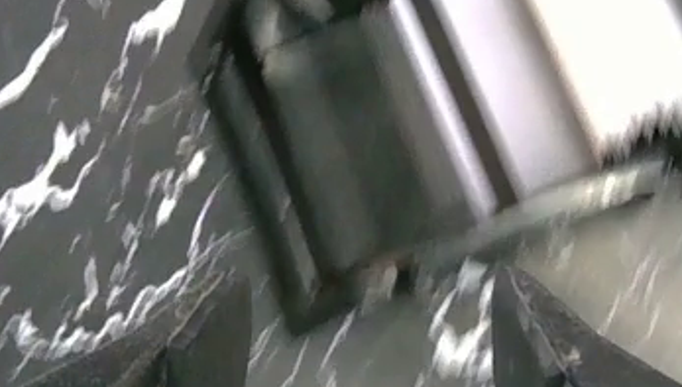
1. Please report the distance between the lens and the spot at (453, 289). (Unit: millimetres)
Estimated at 333 millimetres.
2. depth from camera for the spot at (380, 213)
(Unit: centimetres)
I'd say 33.0 centimetres.
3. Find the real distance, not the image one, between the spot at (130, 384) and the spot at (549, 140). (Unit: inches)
Roughly 9.8 inches.
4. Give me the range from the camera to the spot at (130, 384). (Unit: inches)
3.6 inches or so.
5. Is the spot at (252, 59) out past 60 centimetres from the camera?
no
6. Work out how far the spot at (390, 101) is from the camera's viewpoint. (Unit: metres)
Around 0.333 metres.
